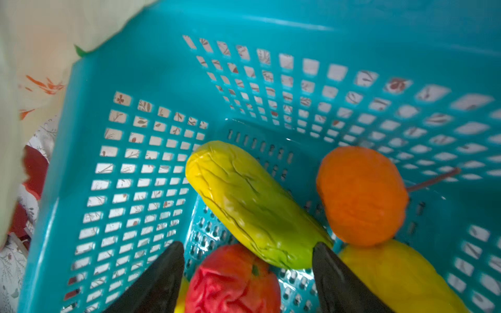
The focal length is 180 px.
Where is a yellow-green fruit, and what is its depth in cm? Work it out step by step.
Pixel: (252, 206)
Edge pixels: (230, 232), (279, 184)
Apparent size = sqrt((279 - 230)^2 + (232 - 184)^2) = 69 px
True size: about 4.8 cm
Distance = focal length * true size / apparent size = 180 * 4.8 / 69 = 12.5 cm
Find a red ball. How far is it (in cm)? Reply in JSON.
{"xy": [232, 279], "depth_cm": 11.7}
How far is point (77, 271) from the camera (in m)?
0.11
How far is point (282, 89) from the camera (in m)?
0.10
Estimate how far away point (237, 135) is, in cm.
17.4
